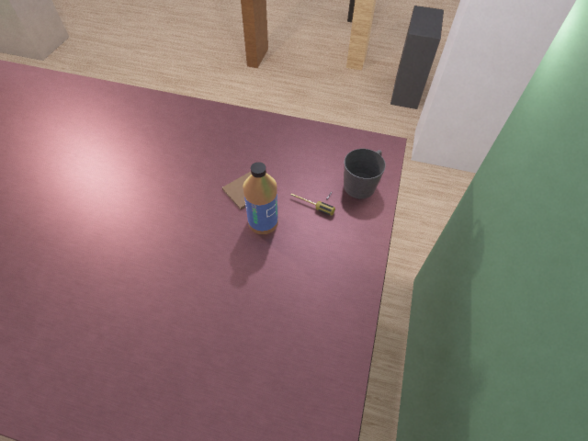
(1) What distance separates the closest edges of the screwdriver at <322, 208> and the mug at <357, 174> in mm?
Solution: 60 mm
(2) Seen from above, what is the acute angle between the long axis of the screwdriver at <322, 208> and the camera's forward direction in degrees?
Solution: 64 deg
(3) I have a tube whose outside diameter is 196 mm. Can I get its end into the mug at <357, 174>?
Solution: no
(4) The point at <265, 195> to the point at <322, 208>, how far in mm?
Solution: 180 mm
